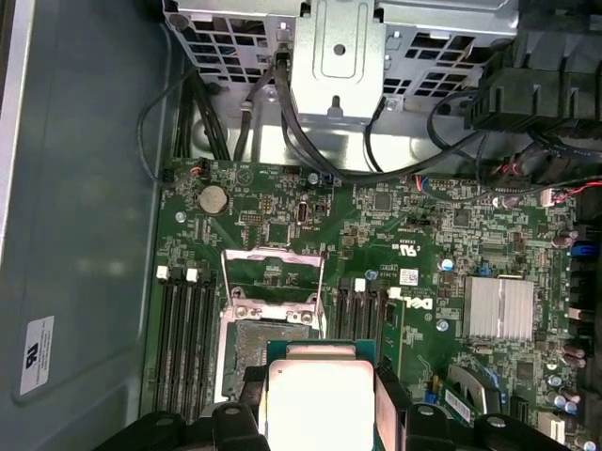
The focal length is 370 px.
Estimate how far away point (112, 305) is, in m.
0.22
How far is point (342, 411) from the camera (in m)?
0.15
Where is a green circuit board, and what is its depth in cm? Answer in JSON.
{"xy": [383, 235], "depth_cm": 27.1}
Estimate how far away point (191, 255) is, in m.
0.27
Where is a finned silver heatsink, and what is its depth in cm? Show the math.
Position in the image: (499, 304)
Endpoints: (465, 306), (532, 310)
Size in pixels = √((532 - 465)² + (310 - 306)²) = 67 px
Actual size ≈ 4.6 cm
Depth = focal length · actual size / size in pixels = 370 · 4.6 / 67 = 25.4 cm
